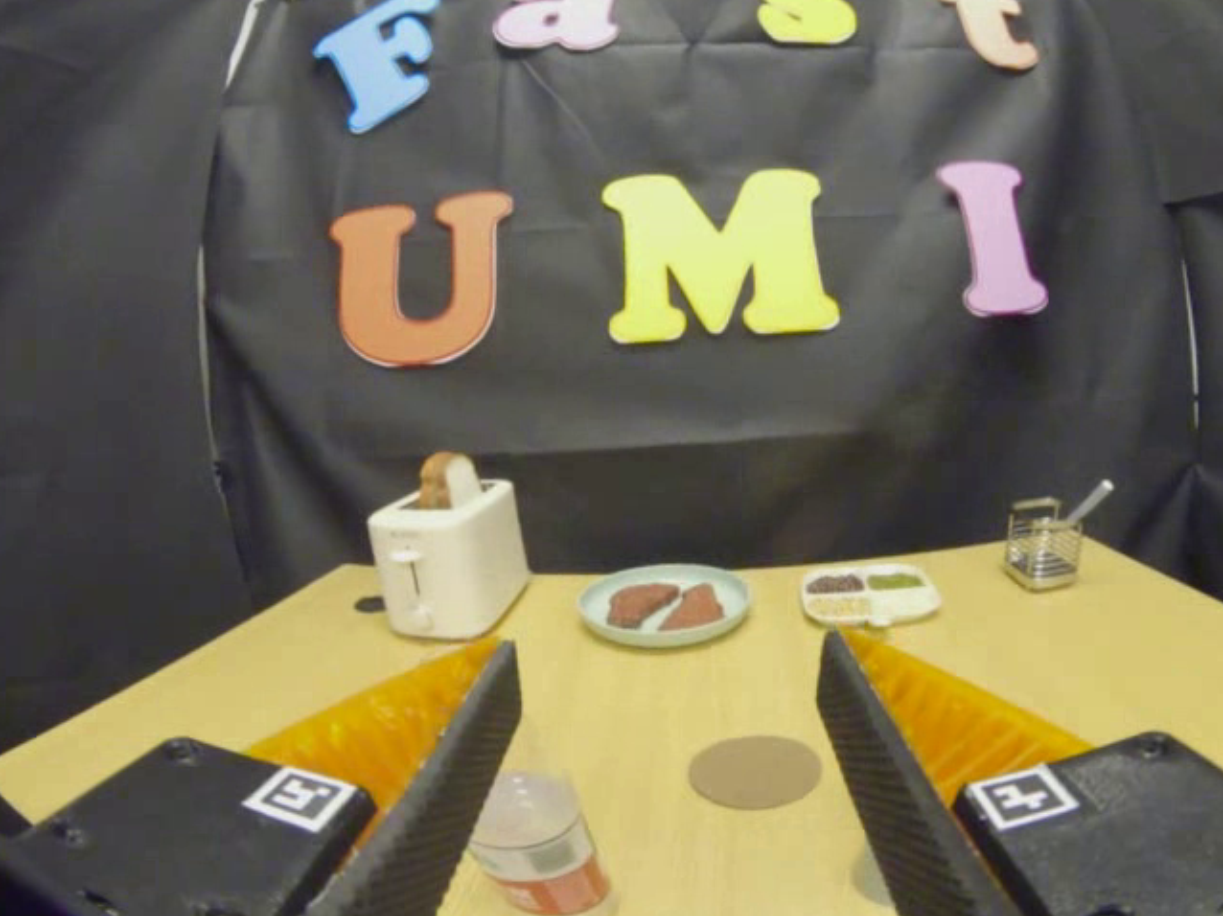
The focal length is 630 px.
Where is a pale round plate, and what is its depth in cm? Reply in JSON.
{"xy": [689, 573], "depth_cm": 77.5}
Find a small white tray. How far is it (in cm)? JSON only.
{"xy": [875, 608], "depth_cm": 63.0}
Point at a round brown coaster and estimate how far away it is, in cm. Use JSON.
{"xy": [756, 771], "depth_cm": 37.2}
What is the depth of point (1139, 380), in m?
0.90
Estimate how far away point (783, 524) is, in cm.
90.9
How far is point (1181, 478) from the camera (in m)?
0.89
